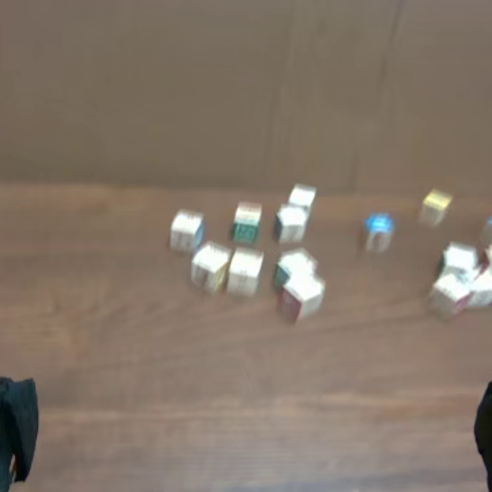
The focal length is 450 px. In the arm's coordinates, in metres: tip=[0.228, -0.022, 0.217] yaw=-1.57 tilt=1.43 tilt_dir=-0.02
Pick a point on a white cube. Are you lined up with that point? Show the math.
White cube: pixel (245, 267)
Where the gripper would land, going straight down: below the image
Gap right in the image: about 0.033 m
Gap up in the image: about 0.310 m
Image right, in the arm's axes = (cos(yaw), sin(yaw)) = (cos(-1.57), sin(-1.57)) = (0.001, -1.000)
Image up, in the arm's axes = (-sin(yaw), cos(yaw)) = (1.000, 0.001)
Move = gap right * image right + gap up * image up = 0.033 * (0.001, -1.000) + 0.310 * (1.000, 0.001) = (0.310, -0.033) m
Goal = tip + move = (0.228, -0.022) + (0.310, -0.033) = (0.538, -0.055) m
Length of the move = sqrt(0.310^2 + (-0.033)^2) = 0.312 m
Lined up (within 0.02 m)? 0.312 >= 0.02, so no
